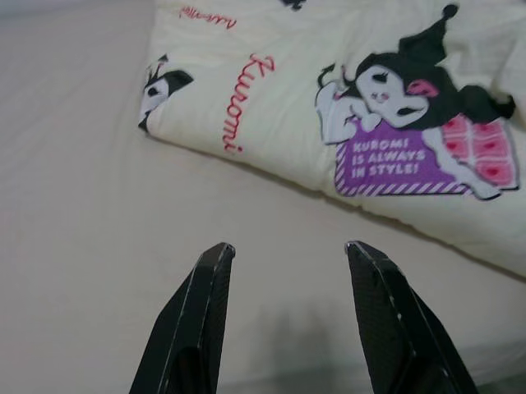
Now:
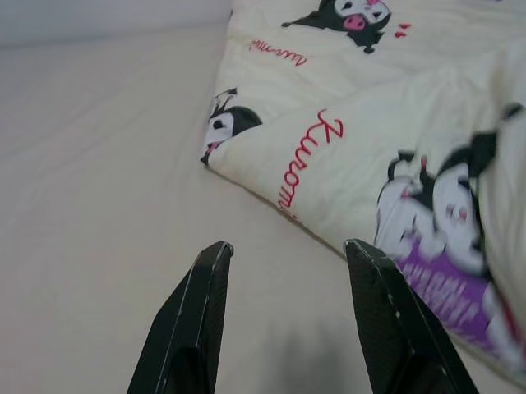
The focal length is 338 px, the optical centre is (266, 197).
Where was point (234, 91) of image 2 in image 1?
[164, 57]
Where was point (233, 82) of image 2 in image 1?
[164, 49]
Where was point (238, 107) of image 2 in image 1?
[171, 71]
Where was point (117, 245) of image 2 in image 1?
[61, 221]
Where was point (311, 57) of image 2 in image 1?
[240, 19]
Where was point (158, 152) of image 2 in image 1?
[95, 127]
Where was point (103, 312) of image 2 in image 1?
[53, 287]
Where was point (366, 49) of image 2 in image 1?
[294, 6]
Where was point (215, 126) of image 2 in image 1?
[150, 93]
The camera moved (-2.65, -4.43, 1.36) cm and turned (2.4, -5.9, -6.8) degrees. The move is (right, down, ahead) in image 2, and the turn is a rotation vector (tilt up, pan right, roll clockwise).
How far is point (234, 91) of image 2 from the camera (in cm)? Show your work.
In image 1: (164, 57)
Lens distortion: small
Corrected for the turn = (164, 57) rotated by (-2.4, 5.9, 6.8) degrees = (218, 68)
Shift in y = 68 − 91 = -23 px
Pixels from centre = 68 − 197 = -129 px
Depth = (focal length × move down − pixels from centre × move ahead) / shift = (338 × (-4.43) − (-129) × 1.36) / (-23) = (-1497.34 − (-175.44)) / (-23) = -1321.9 / (-23) = 57.5 cm
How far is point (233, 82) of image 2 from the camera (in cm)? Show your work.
In image 1: (164, 49)
Lens distortion: small
Corrected for the turn = (164, 49) rotated by (-2.4, 5.9, 6.8) degrees = (219, 60)
Shift in y = 60 − 82 = -22 px
Pixels from centre = 60 − 197 = -137 px
Depth = (focal length × move down − pixels from centre × move ahead) / shift = (338 × (-4.43) − (-137) × 1.36) / (-22) = (-1497.34 − (-186.32)) / (-22) = -1311.02 / (-22) = 59.6 cm
